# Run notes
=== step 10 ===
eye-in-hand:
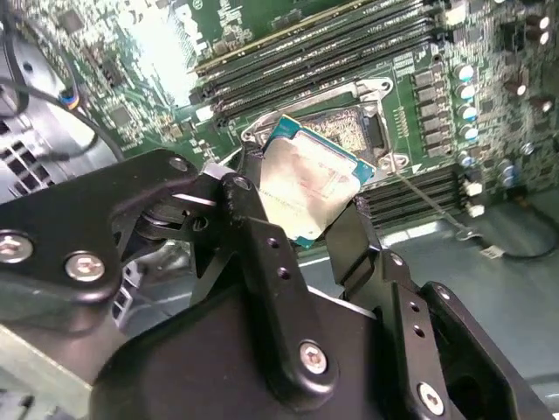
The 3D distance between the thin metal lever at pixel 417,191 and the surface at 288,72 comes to 0.128 m.
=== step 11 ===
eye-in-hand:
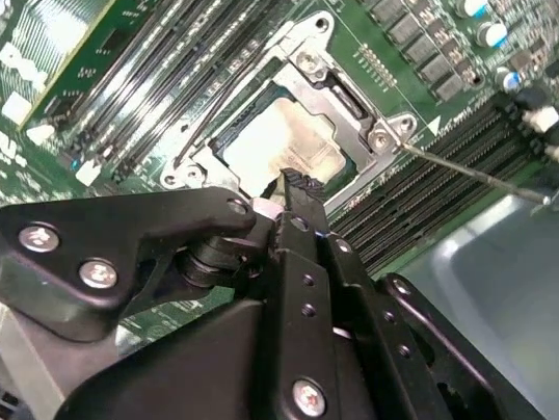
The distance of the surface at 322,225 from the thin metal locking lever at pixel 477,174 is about 0.095 m.
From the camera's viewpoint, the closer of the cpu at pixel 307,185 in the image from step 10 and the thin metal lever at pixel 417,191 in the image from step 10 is the cpu.
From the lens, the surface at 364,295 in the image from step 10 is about 0.111 m away.
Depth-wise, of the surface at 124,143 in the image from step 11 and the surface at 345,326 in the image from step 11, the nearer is the surface at 345,326 in the image from step 11.
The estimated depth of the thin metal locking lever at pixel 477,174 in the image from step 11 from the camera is 0.193 m.
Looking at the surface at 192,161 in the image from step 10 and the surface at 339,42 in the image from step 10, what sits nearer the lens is the surface at 339,42 in the image from step 10.
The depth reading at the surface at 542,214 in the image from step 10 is 0.242 m.
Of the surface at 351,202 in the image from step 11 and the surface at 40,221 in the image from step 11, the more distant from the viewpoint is the surface at 351,202 in the image from step 11.
